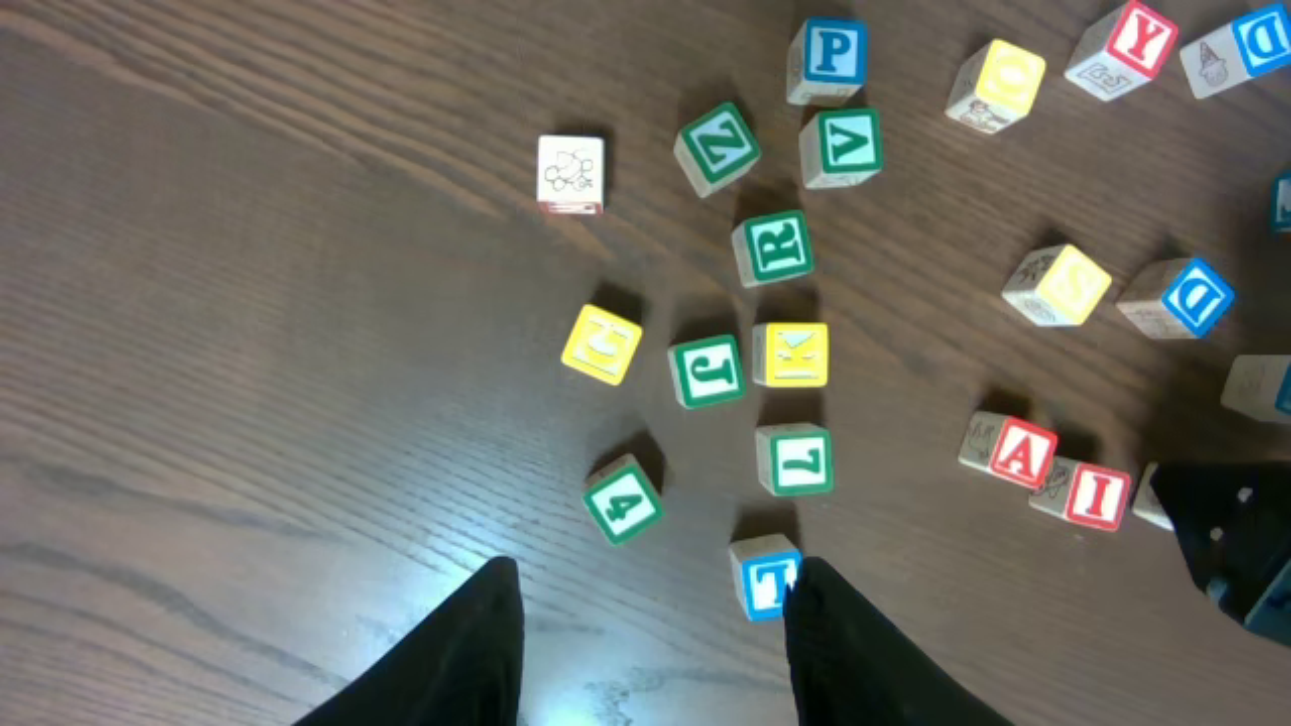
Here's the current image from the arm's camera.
If I drag the red-edged block near x=1100, y=485 straight toward the yellow block near x=598, y=349, which way does it move in the image, right or left?
Answer:
Left.
To push the red-edged block near x=1100, y=485 off the farther of the photo's left and right edges, which side of it do I poke, left or right?
Answer:
Right.
